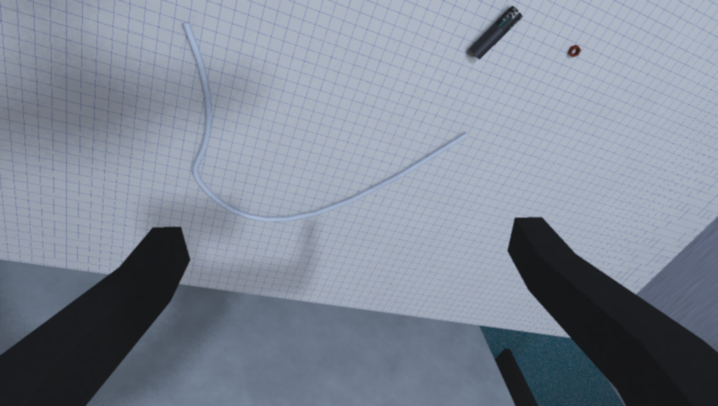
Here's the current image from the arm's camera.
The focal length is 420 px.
[INFO] shift to point the gripper at the battery: Right: 135 mm, then up: 12 mm.
[INFO] lateral correction for the nut: Right: 226 mm.
[INFO] tool tip to point <273, 81>: 292 mm.
[INFO] tool-frame up/down offset to point <21, 20>: Up: 28 mm.
[INFO] the nut approach depth from fingertips: 312 mm.
[INFO] lateral gap from the gripper to point <531, 112>: Right: 196 mm.
[INFO] sideways offset of point <21, 20> from fingertips: Left: 253 mm.
[INFO] the battery depth along approach from fingertips: 289 mm.
